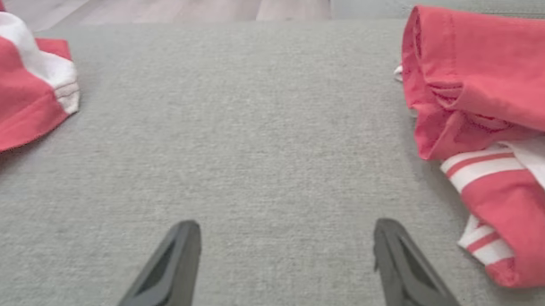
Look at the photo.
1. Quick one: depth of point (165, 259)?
9.0 centimeters
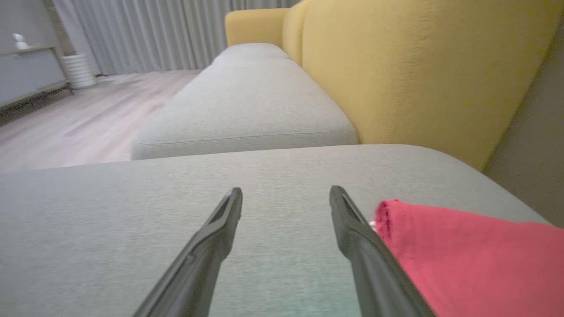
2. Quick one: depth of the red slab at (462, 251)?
15.0 centimeters
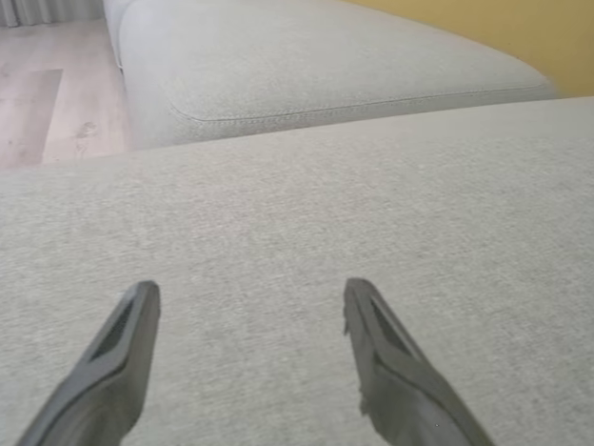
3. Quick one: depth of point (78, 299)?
18.1 centimeters
